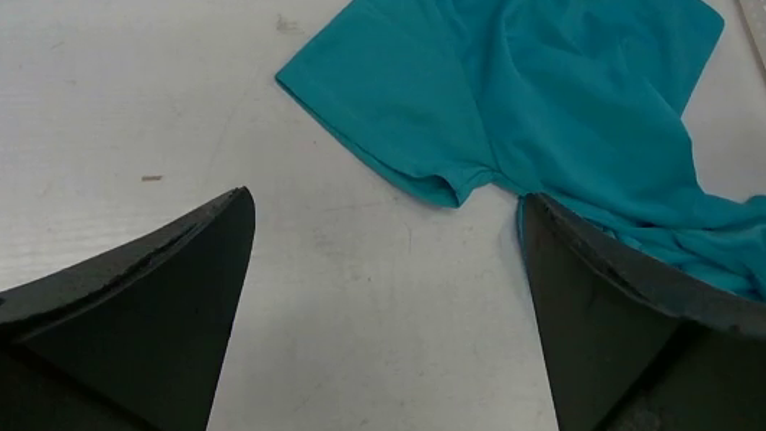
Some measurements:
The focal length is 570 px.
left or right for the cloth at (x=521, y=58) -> right
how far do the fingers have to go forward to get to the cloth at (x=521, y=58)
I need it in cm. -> roughly 22.6 cm
